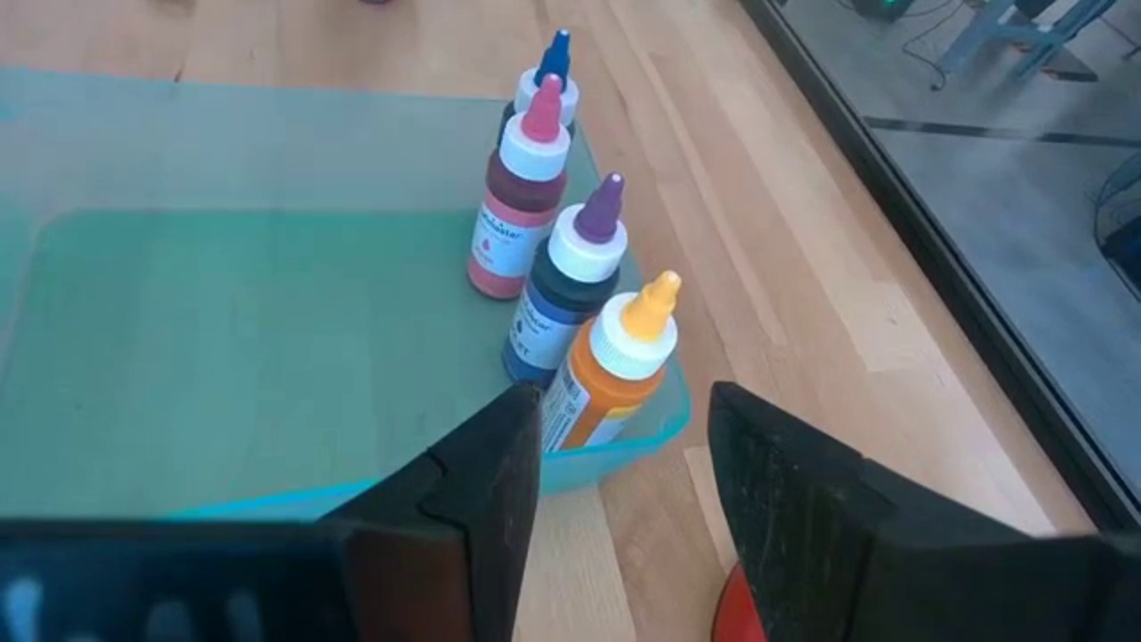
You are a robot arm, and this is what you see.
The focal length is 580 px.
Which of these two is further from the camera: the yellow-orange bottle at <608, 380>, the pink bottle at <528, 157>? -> The pink bottle
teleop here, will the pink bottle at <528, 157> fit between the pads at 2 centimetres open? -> No
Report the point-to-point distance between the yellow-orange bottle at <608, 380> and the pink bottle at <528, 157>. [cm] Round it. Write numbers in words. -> Ten centimetres
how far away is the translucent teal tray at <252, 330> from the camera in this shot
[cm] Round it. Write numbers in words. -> Twenty-six centimetres
